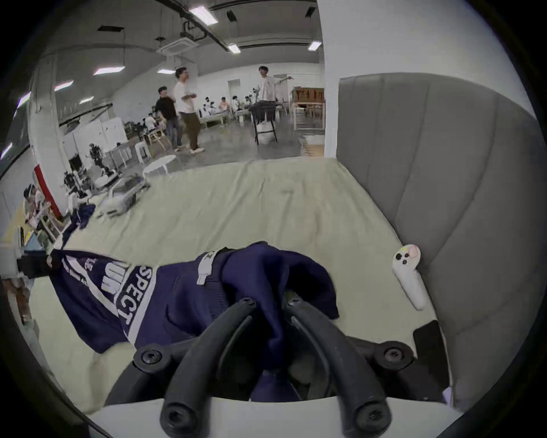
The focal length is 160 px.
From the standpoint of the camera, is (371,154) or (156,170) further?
(156,170)

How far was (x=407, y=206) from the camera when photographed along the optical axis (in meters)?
0.280

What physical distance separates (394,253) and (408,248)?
0.045 meters

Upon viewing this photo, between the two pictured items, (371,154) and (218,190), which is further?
(218,190)

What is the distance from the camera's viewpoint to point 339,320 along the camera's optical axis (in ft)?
0.693

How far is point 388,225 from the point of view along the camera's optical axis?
1.148 ft

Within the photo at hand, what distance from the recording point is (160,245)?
0.352m

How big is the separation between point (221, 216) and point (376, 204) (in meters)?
0.447

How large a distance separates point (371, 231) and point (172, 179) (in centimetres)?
82.5

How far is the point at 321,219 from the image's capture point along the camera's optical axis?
388 millimetres

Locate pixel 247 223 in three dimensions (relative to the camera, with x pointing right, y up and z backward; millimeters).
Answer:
(-63, -10, -393)

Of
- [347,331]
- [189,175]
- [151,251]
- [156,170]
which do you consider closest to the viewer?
[347,331]

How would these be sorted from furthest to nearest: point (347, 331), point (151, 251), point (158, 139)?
point (158, 139) → point (151, 251) → point (347, 331)

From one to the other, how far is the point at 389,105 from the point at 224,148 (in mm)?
3022

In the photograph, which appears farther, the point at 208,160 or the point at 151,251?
the point at 208,160

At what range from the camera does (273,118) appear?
2.463 metres

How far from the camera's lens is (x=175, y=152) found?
317.0cm

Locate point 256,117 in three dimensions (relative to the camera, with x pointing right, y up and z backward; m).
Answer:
(-0.288, 1.689, -2.341)

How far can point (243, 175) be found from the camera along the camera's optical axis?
60.4 centimetres

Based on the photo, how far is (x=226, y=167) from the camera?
694 mm

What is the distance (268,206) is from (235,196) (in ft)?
0.392

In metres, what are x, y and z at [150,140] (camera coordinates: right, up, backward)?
(-3.427, 2.189, -3.295)

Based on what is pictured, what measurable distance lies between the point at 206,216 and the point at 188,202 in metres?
0.126
